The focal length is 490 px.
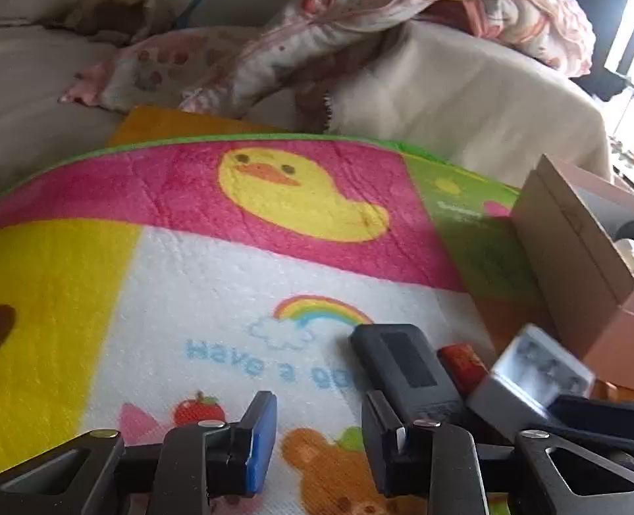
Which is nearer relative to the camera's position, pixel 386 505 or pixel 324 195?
pixel 386 505

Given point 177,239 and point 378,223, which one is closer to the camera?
point 177,239

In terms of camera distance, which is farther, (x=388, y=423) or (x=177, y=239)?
(x=177, y=239)

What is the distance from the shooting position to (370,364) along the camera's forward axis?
20.6 centimetres

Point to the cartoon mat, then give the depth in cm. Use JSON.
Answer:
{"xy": [183, 268], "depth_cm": 22.6}

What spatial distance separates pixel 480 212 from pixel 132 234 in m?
0.28

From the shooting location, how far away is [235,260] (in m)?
0.24

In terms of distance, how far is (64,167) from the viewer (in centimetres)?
29.5

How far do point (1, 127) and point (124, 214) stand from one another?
14.92 inches

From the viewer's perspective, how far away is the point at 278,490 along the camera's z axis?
0.15 metres

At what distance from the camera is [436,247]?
1.058ft

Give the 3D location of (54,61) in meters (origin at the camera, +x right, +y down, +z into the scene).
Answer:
(-0.407, -0.312, 0.649)

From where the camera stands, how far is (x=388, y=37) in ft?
1.51

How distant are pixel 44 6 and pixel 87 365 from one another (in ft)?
3.40

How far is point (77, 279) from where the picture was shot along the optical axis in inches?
7.91

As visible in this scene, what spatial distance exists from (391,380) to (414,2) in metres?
0.40

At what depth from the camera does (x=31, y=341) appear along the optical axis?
16.8cm

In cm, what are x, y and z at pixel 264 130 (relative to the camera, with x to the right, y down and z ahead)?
(-4.6, -11.2, 42.2)
